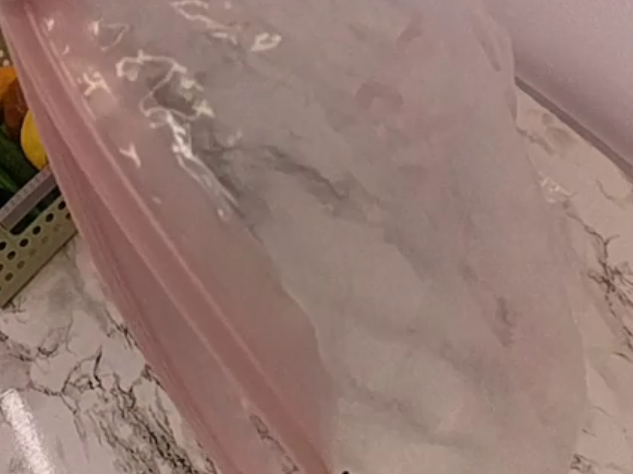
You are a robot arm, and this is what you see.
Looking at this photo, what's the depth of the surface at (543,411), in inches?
About 12.1 inches.
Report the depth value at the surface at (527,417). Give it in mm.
About 304 millimeters.
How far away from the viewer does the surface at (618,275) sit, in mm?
About 360 millimeters.
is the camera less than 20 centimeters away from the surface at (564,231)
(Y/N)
N.
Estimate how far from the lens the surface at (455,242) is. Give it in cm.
About 33.9 centimeters.
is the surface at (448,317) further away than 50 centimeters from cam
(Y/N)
N.
